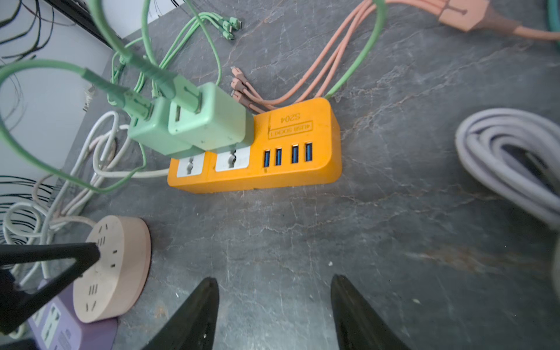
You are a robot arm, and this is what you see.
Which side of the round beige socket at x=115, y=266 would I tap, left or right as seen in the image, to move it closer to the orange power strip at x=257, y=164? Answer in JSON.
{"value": "left"}
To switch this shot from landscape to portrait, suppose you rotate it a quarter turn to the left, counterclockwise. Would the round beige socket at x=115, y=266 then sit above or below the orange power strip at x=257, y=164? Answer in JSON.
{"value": "below"}
